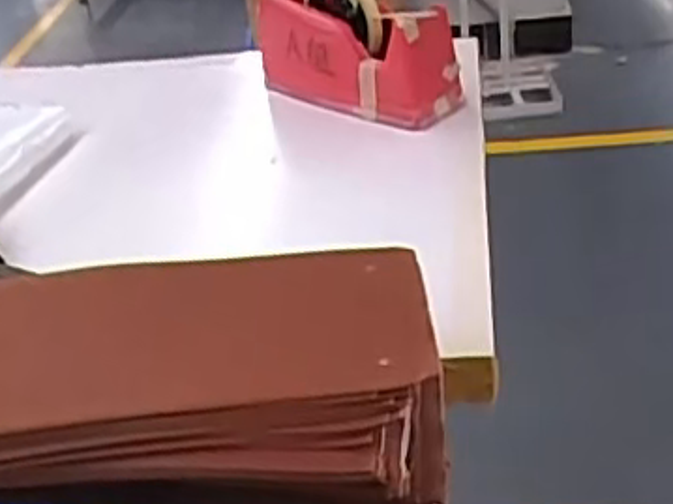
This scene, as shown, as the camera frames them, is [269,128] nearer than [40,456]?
No

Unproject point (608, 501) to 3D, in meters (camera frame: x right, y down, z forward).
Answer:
(0.639, 0.585, 2.473)

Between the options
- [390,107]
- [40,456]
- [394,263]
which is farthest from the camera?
[390,107]

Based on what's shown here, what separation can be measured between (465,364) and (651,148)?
1725 millimetres

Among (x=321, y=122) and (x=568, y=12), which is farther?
(x=568, y=12)

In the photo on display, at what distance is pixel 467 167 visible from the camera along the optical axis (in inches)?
37.05

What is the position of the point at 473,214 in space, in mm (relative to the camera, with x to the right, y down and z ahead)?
(133, -36, 1015)

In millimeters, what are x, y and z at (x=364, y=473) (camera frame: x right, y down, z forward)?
(12, 97, 465)

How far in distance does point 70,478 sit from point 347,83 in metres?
0.498

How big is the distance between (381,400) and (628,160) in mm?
1847

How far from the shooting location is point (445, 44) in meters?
0.856

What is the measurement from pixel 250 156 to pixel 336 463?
561 mm

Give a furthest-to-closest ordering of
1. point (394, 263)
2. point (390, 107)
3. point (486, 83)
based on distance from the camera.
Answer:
1. point (486, 83)
2. point (390, 107)
3. point (394, 263)

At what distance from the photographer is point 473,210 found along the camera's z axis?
1.011 metres

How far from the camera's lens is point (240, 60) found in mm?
1022

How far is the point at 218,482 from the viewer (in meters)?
0.472

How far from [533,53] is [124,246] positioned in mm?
1770

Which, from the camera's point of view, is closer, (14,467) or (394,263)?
(14,467)

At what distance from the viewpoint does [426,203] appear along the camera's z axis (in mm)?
1002

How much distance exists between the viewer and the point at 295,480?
471 millimetres

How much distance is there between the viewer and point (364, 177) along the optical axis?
0.965 meters

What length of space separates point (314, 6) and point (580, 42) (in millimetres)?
1864

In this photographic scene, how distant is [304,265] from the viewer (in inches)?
21.51
